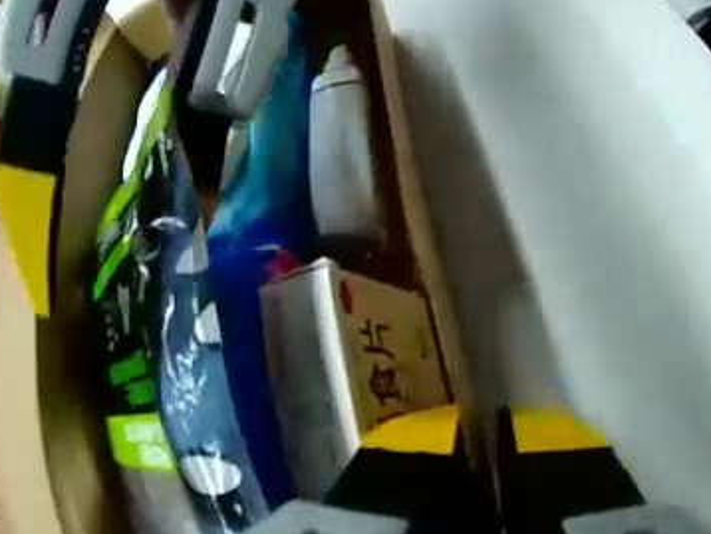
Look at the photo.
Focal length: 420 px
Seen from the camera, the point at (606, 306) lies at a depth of 0.149 m.
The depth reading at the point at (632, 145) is 0.162 m.
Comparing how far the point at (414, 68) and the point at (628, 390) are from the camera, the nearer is the point at (628, 390).
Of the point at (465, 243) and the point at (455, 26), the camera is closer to the point at (465, 243).
